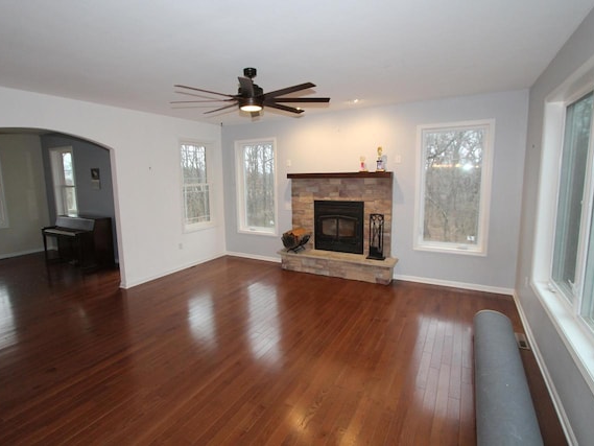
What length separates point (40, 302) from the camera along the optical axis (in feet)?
13.7

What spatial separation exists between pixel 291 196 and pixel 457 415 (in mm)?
4036

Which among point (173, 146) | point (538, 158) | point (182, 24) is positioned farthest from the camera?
point (173, 146)

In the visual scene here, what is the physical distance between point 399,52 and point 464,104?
6.74 feet

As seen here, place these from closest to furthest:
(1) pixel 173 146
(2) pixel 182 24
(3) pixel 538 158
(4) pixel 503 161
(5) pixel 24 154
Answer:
(2) pixel 182 24 → (3) pixel 538 158 → (4) pixel 503 161 → (1) pixel 173 146 → (5) pixel 24 154

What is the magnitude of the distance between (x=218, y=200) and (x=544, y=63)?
203 inches

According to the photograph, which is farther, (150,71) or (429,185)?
(429,185)

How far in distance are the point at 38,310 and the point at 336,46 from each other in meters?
4.52

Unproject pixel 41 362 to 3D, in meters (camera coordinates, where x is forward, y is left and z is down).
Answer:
(2.80, 2.27, 1.24)

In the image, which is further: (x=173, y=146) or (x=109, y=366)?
(x=173, y=146)

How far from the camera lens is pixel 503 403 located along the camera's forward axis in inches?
70.6

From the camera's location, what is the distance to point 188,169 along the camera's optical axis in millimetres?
5827

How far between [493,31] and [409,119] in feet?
7.35

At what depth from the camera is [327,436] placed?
6.61 feet

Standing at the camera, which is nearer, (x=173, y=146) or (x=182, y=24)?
(x=182, y=24)

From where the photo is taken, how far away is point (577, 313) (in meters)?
2.25

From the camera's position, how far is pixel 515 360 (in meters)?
2.21

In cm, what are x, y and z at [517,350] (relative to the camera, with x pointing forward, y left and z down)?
(239, -160, 93)

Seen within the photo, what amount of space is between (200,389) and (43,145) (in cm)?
717

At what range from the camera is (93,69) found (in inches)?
114

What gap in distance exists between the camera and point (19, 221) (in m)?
6.66

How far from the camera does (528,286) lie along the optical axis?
336cm

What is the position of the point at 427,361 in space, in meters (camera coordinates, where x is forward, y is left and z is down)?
(2.80, -1.12, 1.19)
